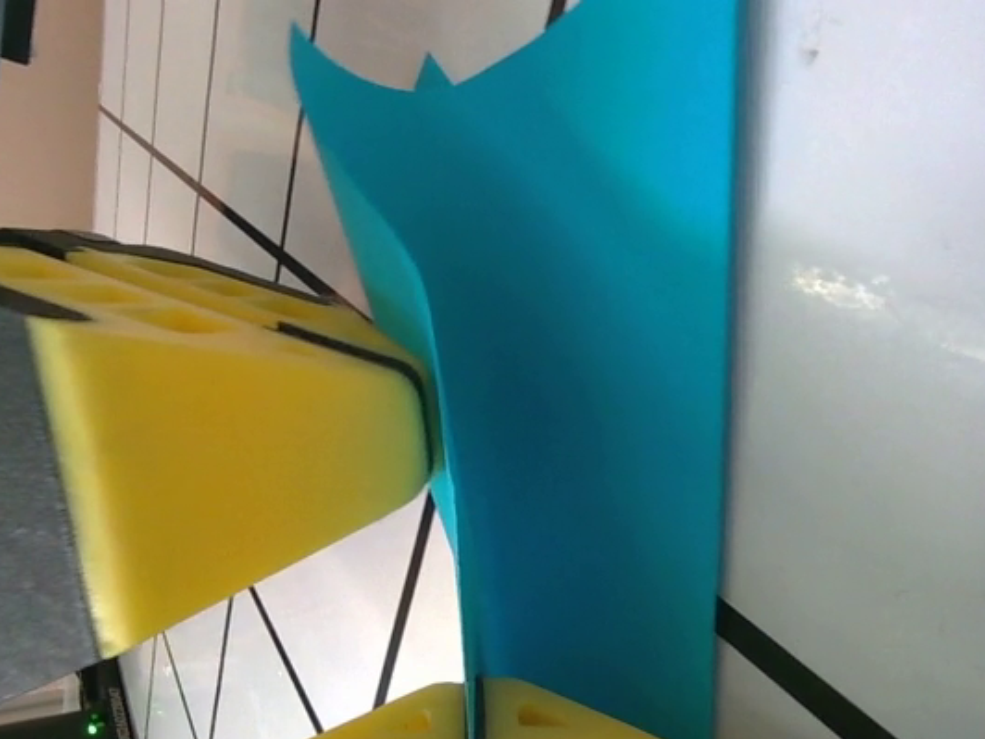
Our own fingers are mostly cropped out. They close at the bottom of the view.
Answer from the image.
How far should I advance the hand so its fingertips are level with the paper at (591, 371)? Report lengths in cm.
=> 2.1
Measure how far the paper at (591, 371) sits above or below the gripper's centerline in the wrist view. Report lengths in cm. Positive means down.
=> -4.0
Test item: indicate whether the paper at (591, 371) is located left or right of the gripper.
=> right
